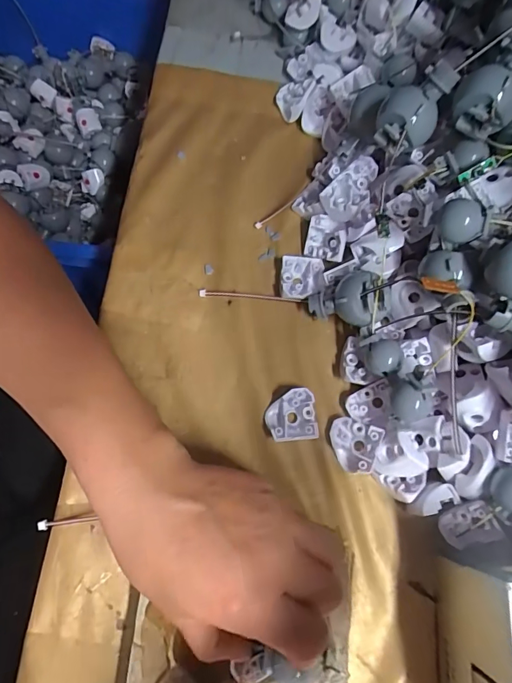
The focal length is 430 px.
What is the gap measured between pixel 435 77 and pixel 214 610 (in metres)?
0.32

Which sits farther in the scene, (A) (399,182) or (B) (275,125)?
(B) (275,125)

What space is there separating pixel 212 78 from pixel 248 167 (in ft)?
0.34

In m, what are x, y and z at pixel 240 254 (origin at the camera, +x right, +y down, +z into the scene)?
(-0.012, -0.066, 0.327)

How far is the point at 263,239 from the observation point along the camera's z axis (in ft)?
1.09

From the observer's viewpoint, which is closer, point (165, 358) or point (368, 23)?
point (165, 358)

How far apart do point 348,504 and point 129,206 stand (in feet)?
0.88

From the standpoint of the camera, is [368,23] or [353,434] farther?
[368,23]

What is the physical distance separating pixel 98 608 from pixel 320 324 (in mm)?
226

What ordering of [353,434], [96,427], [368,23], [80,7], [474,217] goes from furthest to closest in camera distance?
[80,7]
[368,23]
[353,434]
[474,217]
[96,427]

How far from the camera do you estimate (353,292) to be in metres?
0.28

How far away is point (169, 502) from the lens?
0.628 feet

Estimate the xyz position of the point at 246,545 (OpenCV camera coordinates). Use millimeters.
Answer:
(-4, 88, 188)

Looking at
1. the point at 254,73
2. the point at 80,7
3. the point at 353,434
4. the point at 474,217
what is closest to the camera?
the point at 474,217

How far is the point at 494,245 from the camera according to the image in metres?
0.24

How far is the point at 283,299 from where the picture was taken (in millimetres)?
309

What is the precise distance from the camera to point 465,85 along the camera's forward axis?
26.2cm

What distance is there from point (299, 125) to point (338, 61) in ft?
0.25

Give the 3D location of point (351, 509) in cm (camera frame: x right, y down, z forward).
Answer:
(6.2, 10.8, 28.0)

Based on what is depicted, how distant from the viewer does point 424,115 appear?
0.27 meters

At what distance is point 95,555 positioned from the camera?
26.0 cm

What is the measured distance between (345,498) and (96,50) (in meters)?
0.78

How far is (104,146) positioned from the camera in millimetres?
621
